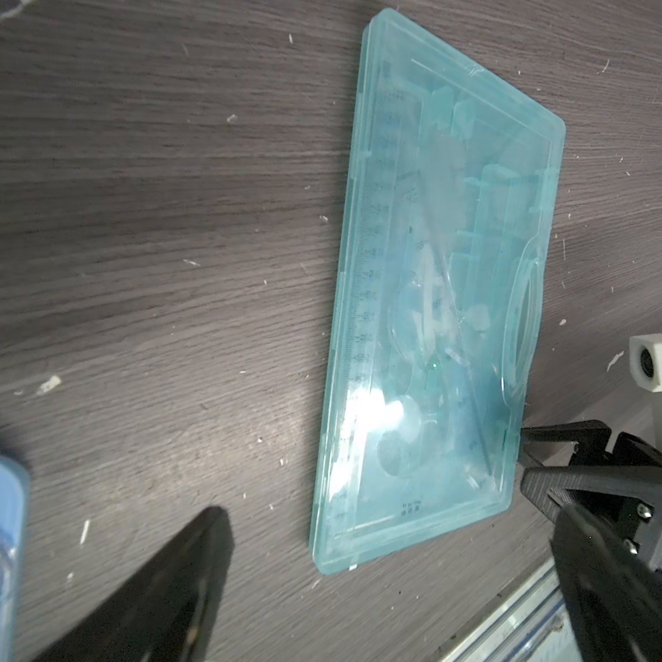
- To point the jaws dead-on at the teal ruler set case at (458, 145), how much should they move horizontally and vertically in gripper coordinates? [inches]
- Right: 1.8 inches, then up: 3.0 inches
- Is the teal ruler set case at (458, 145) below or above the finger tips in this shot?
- Above
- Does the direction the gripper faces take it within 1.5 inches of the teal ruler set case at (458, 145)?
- No
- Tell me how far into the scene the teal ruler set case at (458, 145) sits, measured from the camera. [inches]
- Roughly 8.5 inches
